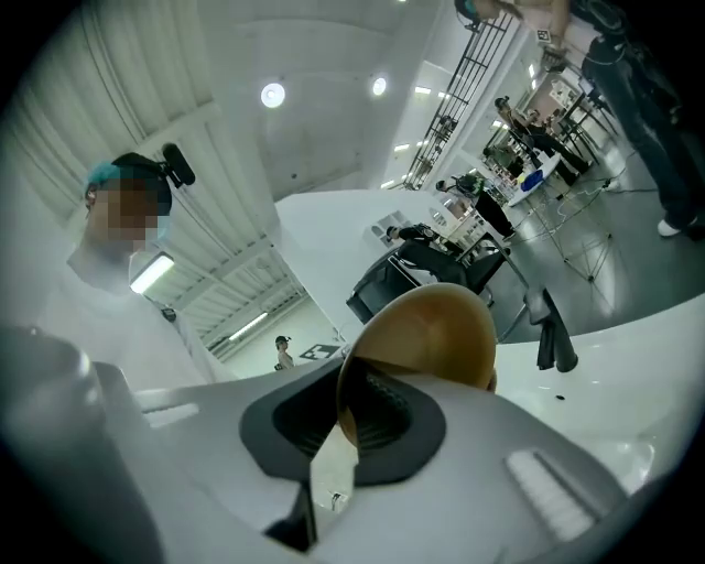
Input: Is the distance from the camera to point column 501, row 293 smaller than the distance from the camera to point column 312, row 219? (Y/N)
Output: Y
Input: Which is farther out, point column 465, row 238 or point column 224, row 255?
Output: point column 465, row 238
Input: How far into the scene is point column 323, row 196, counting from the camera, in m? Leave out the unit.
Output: 3.44
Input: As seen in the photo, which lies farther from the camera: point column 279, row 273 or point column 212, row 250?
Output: point column 279, row 273
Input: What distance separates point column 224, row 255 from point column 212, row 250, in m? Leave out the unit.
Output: 0.23
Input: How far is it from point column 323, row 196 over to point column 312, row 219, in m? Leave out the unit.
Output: 0.77
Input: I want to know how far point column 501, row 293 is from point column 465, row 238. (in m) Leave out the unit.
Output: 2.35
